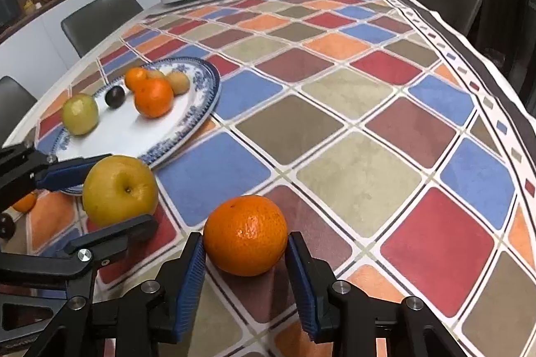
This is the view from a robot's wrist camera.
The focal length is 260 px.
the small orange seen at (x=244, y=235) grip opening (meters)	0.039
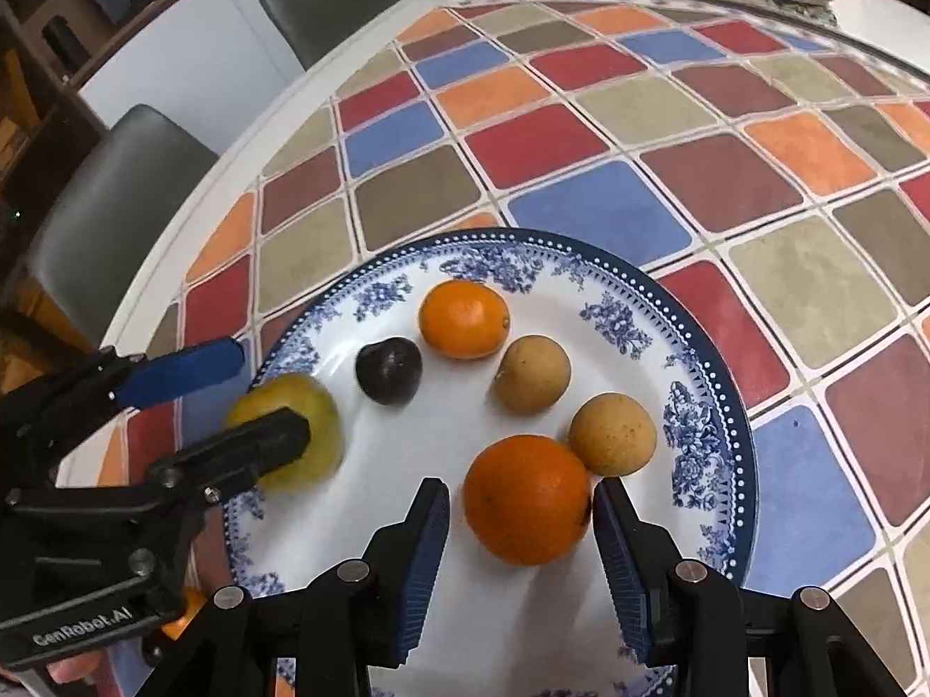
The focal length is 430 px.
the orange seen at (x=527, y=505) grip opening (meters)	0.034
